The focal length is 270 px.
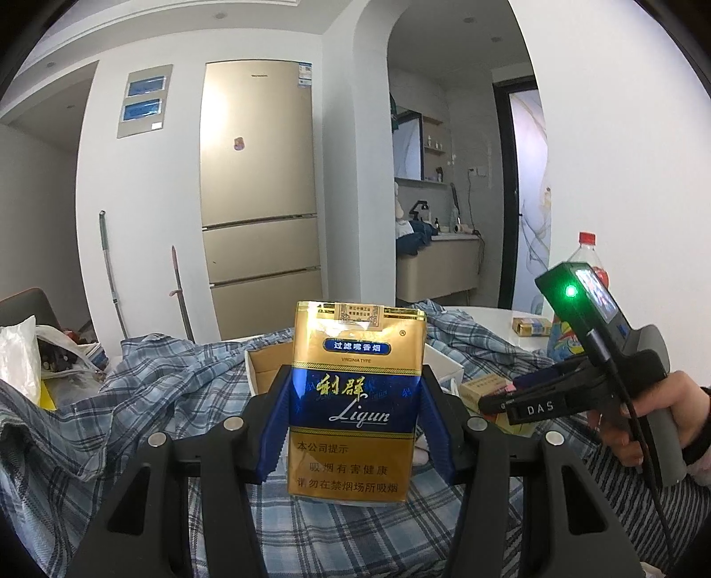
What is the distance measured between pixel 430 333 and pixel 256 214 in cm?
94.0

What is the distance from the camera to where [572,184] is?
0.450m

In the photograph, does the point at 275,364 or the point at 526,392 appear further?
the point at 275,364

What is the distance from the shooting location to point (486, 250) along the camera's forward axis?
81.42 inches

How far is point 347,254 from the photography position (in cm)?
160.4

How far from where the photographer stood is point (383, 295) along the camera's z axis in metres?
1.611

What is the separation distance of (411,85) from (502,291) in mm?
1932

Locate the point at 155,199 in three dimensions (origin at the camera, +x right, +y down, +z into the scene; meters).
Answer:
(-1.176, -0.590, 1.205)

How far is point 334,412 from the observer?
101mm

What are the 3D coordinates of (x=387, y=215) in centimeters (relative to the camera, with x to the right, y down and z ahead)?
(18.1, -47.7, 148.6)

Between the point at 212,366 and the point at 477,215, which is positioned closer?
the point at 212,366

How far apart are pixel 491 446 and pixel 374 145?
5.125ft

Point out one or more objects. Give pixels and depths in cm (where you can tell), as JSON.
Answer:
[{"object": "plaid shirt", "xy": [133, 400], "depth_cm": 25.4}, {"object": "blue pack", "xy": [355, 404], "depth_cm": 10.1}, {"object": "plastic bag", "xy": [22, 356]}]

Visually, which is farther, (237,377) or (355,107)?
(355,107)

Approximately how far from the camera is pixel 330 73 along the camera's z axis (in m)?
1.352

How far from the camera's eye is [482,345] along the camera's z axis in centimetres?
38.7

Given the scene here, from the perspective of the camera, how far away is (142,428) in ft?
0.715

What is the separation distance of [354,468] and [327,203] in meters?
1.777
